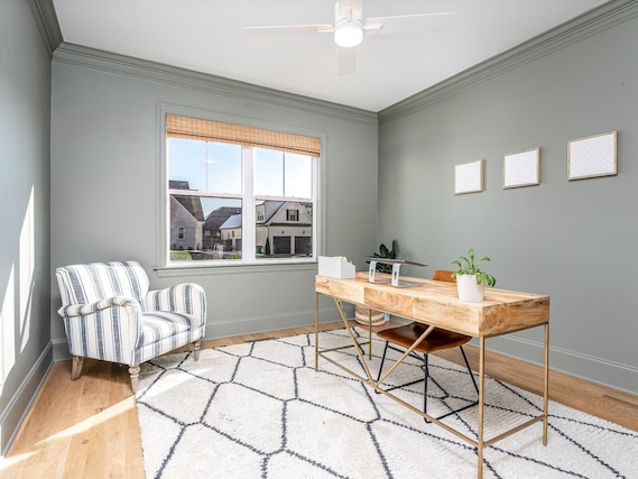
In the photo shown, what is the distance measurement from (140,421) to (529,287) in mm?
3144

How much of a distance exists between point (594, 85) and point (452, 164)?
1.35m

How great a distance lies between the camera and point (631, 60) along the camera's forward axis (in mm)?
2577

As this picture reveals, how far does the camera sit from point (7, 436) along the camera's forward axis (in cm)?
184

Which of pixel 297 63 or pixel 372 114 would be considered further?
pixel 372 114

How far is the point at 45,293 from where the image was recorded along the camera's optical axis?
2942 millimetres

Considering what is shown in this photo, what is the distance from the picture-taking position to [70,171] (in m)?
3.15

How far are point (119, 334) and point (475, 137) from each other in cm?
358

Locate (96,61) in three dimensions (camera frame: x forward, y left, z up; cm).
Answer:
(323, 199, 160)

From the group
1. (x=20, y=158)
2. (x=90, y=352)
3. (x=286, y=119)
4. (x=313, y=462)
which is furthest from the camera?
(x=286, y=119)

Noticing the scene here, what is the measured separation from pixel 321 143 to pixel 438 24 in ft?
8.04

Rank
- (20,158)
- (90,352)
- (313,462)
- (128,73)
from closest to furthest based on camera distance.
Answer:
(313,462), (20,158), (90,352), (128,73)

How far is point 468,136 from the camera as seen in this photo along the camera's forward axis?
373cm

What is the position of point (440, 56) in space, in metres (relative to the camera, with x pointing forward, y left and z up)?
(3.35, -1.10, 1.67)

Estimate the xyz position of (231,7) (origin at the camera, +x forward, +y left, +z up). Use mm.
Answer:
(2614, 631, 1671)

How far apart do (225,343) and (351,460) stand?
217 centimetres

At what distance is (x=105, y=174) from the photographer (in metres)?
3.29

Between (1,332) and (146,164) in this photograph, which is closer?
(1,332)

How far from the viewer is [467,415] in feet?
7.19

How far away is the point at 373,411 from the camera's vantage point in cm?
224

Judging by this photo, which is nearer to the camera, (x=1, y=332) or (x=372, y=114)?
(x=1, y=332)

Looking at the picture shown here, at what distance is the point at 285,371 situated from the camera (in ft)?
9.48

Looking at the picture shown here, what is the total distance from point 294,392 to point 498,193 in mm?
2552
